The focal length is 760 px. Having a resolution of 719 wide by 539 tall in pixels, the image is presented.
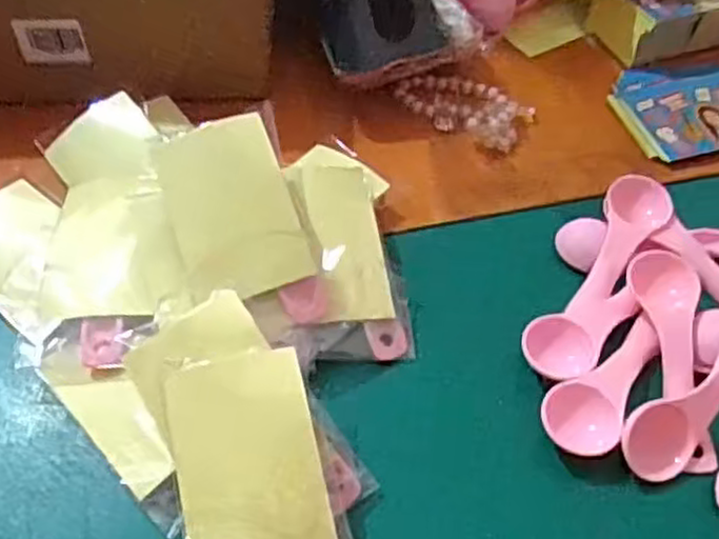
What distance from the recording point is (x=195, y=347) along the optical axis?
0.338 meters

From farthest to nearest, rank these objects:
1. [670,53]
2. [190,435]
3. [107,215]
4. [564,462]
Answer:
[670,53] → [107,215] → [564,462] → [190,435]

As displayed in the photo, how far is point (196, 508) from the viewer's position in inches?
12.29

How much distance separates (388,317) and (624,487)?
136 millimetres

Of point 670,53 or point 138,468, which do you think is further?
point 670,53

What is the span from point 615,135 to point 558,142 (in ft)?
0.124

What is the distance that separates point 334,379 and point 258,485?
0.075m

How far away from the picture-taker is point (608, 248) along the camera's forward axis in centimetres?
41.2

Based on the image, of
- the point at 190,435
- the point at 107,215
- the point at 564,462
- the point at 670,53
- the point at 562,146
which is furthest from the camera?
the point at 670,53

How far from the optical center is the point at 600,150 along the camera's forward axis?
46.8 cm

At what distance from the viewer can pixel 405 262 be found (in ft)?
1.382

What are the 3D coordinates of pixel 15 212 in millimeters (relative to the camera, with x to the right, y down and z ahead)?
(-190, -32, 420)

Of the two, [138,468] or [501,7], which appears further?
[501,7]

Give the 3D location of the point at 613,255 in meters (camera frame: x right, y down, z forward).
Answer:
(0.138, -0.008, 0.409)

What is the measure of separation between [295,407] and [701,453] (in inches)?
7.41

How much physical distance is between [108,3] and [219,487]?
35.4cm

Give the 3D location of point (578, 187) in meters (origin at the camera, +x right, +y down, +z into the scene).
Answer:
(0.129, -0.048, 0.445)

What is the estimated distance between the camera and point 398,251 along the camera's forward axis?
42.6 cm

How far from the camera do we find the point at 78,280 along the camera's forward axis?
0.378 m

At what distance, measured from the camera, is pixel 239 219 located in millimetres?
376

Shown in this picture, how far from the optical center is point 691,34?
519mm

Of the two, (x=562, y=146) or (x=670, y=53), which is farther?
(x=670, y=53)

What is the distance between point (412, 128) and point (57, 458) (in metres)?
0.283
